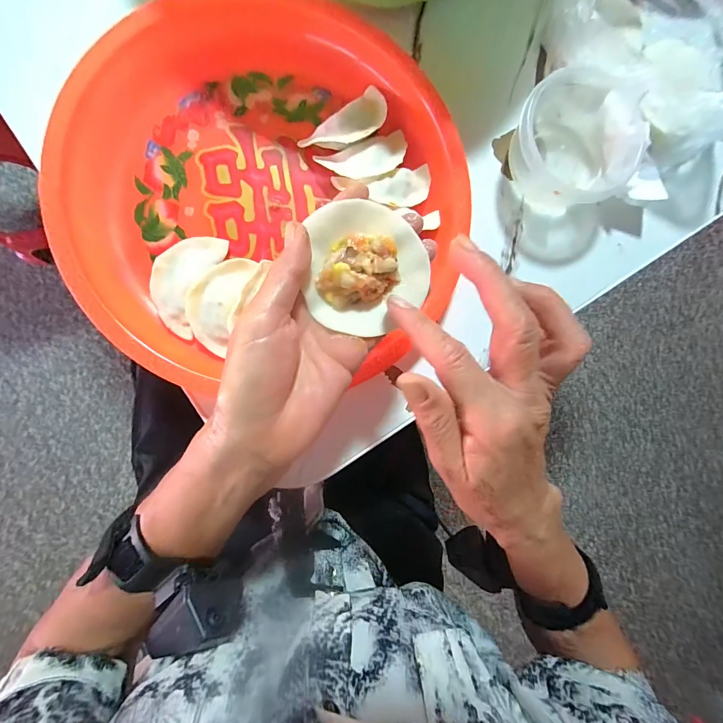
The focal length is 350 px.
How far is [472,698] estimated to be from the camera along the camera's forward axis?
7.42 inches

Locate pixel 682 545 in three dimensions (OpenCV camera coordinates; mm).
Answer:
(911, 521, 1001)

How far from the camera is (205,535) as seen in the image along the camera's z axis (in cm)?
20.4

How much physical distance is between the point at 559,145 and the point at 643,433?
40.61 inches

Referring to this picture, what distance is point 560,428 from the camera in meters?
1.019

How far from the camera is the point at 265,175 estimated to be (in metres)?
0.279

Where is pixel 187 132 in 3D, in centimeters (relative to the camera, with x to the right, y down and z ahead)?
(-13.5, -17.7, 27.3)

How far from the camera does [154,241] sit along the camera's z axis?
0.270 m

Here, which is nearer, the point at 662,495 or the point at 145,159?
the point at 145,159

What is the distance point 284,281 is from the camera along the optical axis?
0.598ft

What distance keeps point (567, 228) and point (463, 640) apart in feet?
1.091

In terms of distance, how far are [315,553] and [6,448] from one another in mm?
983

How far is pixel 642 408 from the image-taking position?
1.020m

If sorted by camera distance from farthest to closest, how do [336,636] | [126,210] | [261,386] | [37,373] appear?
[37,373], [126,210], [336,636], [261,386]

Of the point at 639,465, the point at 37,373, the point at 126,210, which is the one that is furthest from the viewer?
the point at 639,465

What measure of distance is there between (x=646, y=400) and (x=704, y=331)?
0.891 feet

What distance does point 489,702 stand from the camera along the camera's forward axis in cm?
19.1

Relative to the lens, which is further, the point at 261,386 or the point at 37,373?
the point at 37,373

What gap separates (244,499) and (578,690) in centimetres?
24.2

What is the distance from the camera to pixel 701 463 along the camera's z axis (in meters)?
1.002

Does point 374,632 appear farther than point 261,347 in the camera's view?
Yes

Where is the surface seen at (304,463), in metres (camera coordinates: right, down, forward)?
(-0.046, 0.084, 0.289)

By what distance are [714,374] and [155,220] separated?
1406 millimetres
